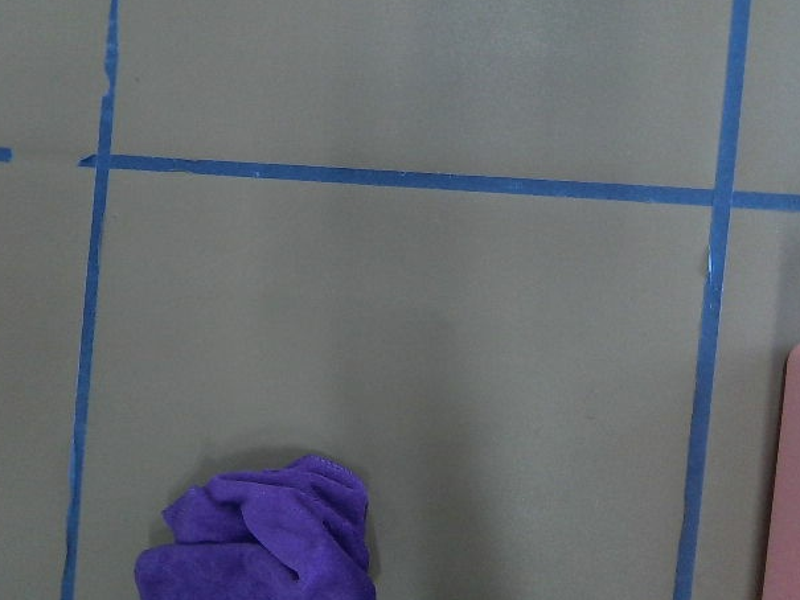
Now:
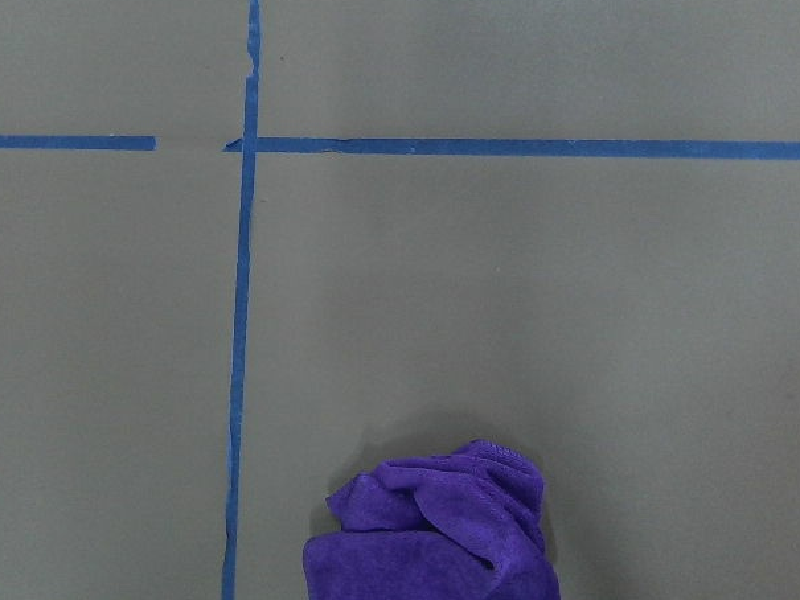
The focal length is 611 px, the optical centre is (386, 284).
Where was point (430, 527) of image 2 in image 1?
[253, 540]
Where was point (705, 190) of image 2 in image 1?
[519, 224]
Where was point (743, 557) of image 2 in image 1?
[548, 568]
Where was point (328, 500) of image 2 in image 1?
[164, 512]
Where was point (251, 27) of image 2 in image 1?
[109, 47]
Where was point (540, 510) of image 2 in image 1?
[363, 522]
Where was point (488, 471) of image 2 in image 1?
[312, 484]
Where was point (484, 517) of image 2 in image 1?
[299, 529]
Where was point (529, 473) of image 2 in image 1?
[352, 487]
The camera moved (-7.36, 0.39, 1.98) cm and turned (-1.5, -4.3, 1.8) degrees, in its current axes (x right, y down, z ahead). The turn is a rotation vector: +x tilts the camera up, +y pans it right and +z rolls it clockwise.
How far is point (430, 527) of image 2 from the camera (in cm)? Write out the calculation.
Same point in image 1: (253, 540)
Lens distortion: small
With the camera's turn undone = (253, 540) rotated by (1.5, 4.3, -1.8) degrees = (309, 522)
Shift in x = 309 − 430 = -121 px
Pixels from centre = 309 − 386 = -77 px
Depth = (focal length × move right − pixels from centre × move ahead) / shift = (611 × (-7.36) − (-77) × 1.98) / (-121) = (-4496.96 − (-152.46)) / (-121) = -4344.5 / (-121) = 35.9 cm
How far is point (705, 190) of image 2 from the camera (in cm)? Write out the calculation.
Same point in image 1: (519, 224)
Lens distortion: small
With the camera's turn undone = (519, 224) rotated by (1.5, 4.3, -1.8) degrees = (566, 201)
Shift in x = 566 − 705 = -139 px
Pixels from centre = 566 − 386 = 180 px
Depth = (focal length × move right − pixels from centre × move ahead) / shift = (611 × (-7.36) − 180 × 1.98) / (-139) = (-4496.96 − 356.4) / (-139) = -4853.36 / (-139) = 34.9 cm
